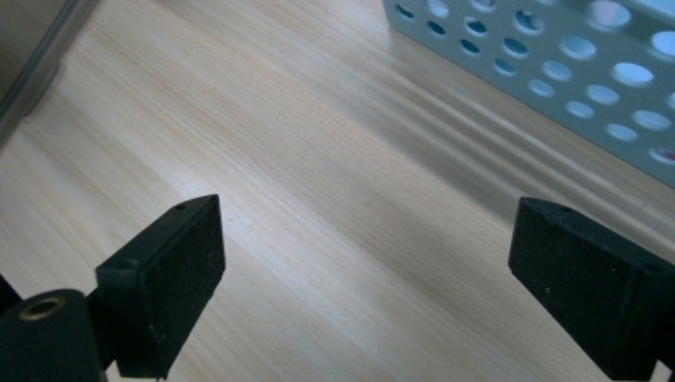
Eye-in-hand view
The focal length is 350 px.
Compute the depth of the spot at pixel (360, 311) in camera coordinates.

The camera is 15.4 centimetres from the spot at pixel (360, 311).

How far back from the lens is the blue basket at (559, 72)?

Maybe 11.0 centimetres.

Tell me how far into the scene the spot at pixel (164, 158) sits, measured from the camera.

It's 18.6 centimetres away.

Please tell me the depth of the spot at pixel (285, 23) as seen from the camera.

Somewhere near 17.7 centimetres.

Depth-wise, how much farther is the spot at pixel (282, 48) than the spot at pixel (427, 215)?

2.4 centimetres.

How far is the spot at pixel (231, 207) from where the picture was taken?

Approximately 17.4 centimetres.

